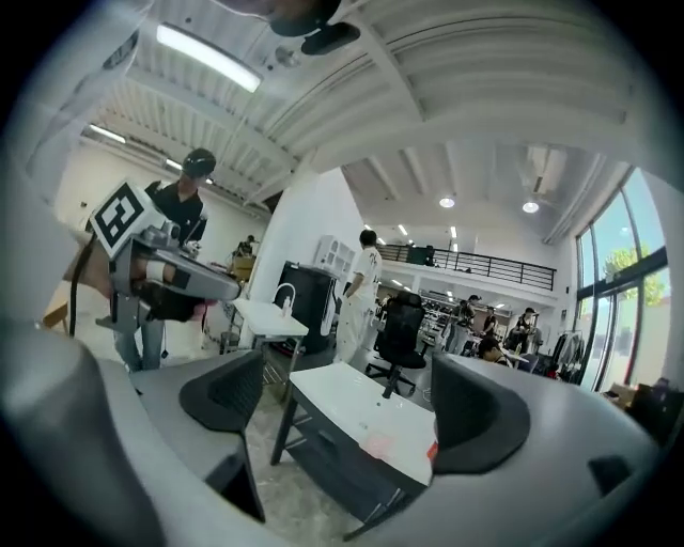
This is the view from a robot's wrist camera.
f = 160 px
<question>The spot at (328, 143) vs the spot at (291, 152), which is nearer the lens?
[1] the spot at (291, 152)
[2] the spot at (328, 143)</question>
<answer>2</answer>
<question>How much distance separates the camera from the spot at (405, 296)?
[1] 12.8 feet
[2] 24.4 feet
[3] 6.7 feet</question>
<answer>3</answer>
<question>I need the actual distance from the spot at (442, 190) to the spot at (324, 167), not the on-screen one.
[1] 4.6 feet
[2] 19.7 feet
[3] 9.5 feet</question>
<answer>2</answer>
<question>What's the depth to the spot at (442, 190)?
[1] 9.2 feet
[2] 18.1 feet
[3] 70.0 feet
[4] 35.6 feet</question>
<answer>2</answer>
